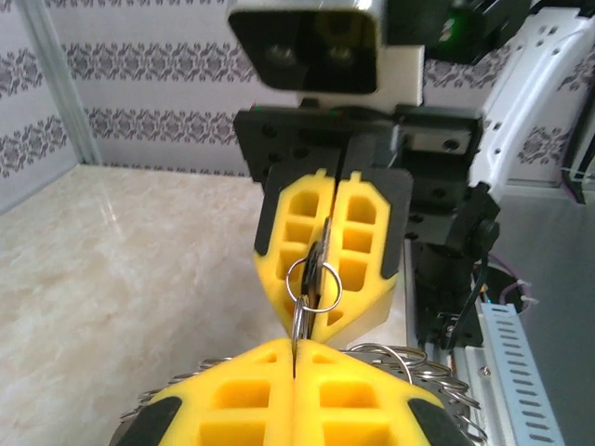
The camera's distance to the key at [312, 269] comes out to 4.8 inches.
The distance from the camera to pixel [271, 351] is 3.3 inches.
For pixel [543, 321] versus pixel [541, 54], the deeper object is pixel [543, 321].
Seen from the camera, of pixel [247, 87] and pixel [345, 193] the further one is pixel [247, 87].
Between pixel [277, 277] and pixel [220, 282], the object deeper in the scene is pixel [220, 282].
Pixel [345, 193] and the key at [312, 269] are 1.2 inches apart.
